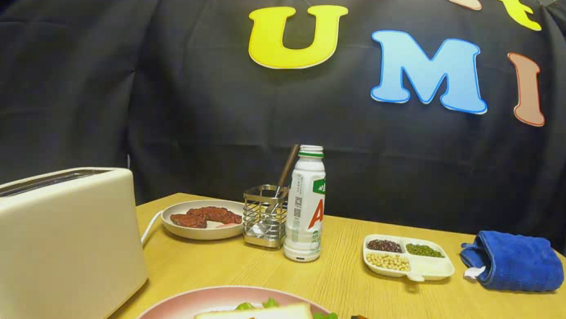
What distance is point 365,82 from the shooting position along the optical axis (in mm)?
696

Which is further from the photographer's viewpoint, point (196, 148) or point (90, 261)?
point (196, 148)

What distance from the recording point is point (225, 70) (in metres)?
0.778

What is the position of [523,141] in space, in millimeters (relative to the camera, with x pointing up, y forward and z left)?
(125, 580, -729)

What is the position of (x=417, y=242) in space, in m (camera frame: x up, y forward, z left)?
(-0.172, 0.441, -0.258)

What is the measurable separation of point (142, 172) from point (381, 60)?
34.09 inches

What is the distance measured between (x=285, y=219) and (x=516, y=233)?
0.775 m

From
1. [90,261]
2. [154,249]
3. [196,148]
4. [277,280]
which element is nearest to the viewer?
[90,261]

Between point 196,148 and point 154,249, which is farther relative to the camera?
point 196,148

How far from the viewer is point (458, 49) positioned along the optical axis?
0.626 metres

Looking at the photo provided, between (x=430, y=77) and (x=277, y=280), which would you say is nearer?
(x=277, y=280)

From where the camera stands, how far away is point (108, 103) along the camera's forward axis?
0.773 meters

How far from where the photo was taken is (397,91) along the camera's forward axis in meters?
0.676

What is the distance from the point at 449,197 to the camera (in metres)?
0.646

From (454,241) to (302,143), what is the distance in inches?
18.92

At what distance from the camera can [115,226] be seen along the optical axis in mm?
233

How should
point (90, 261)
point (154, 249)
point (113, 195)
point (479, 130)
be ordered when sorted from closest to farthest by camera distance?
point (90, 261), point (113, 195), point (154, 249), point (479, 130)

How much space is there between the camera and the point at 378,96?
27.12 inches

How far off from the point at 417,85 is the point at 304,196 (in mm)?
537

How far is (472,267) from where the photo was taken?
33.9 centimetres

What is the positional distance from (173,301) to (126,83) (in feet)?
3.004

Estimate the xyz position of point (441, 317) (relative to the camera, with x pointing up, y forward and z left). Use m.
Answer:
(-0.212, 0.229, -0.196)

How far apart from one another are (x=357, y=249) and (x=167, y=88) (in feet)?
2.621
